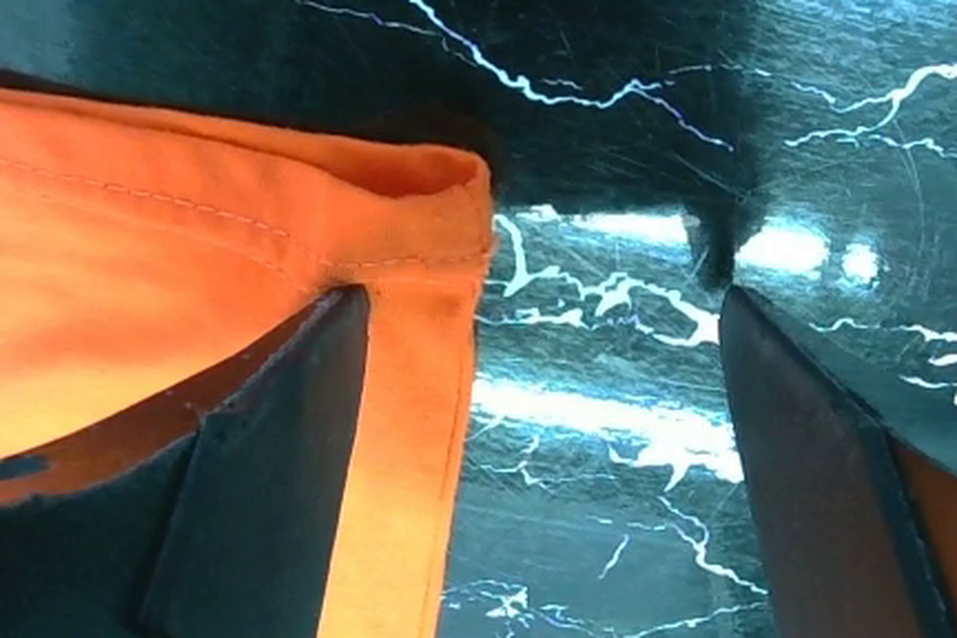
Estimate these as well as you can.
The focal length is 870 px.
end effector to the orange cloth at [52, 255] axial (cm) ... 1.0
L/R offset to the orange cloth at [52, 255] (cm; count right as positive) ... -8.7
